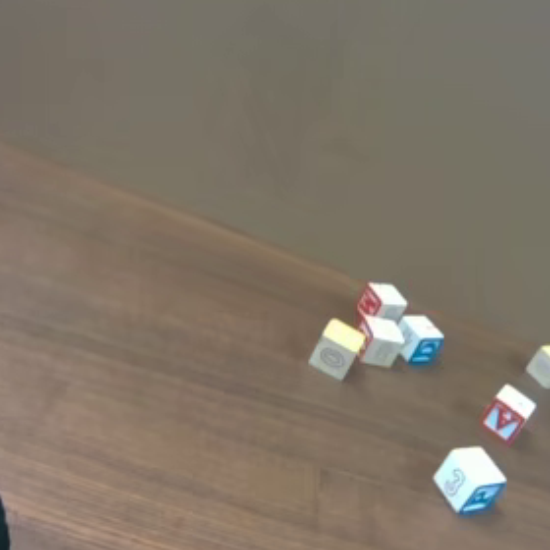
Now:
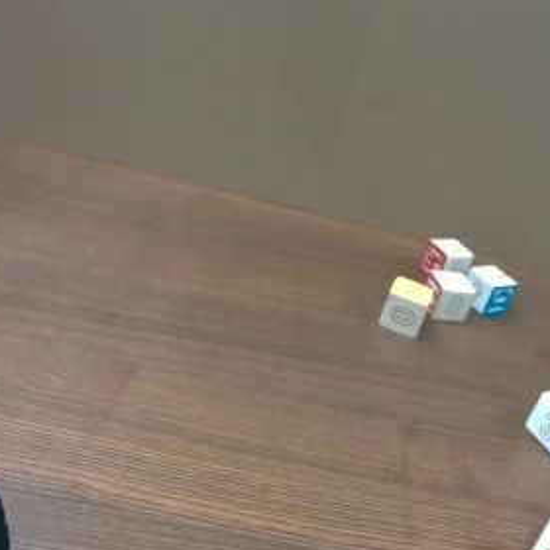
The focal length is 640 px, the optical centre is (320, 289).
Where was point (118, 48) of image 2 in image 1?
[87, 55]
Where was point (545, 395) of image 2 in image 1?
[454, 452]
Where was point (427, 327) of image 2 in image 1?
[354, 370]
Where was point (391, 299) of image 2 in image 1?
[324, 341]
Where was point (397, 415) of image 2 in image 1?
[314, 458]
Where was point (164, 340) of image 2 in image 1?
[96, 360]
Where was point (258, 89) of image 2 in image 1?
[221, 116]
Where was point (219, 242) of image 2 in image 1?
[163, 262]
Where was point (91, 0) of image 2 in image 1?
[65, 5]
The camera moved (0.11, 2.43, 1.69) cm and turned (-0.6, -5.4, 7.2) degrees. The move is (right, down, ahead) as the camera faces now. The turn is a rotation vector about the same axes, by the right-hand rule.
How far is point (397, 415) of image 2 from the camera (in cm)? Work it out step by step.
Match in image 1: (314, 458)
Lens distortion: small
With the camera's turn undone = (314, 458) rotated by (0.6, 5.4, -7.2) degrees = (395, 447)
Disparity in y = 447 - 415 = 32 px
Pixels from centre = 447 - 289 = 158 px
Depth = (focal length * move down - pixels from centre * move ahead) / disparity = (640 * 2.43 - 158 * 1.69) / 32 = (1555.2 - 267.02) / 32 = 1288.18 / 32 = 40.3 cm
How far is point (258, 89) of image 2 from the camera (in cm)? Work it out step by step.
Match in image 1: (221, 116)
Lens distortion: small
With the camera's turn undone = (221, 116) rotated by (0.6, 5.4, -7.2) degrees = (261, 121)
Disparity in y = 121 - 89 = 32 px
Pixels from centre = 121 - 289 = -168 px
Depth = (focal length * move down - pixels from centre * move ahead) / disparity = (640 * 2.43 - (-168) * 1.69) / 32 = (1555.2 - (-283.92)) / 32 = 1839.12 / 32 = 57.5 cm
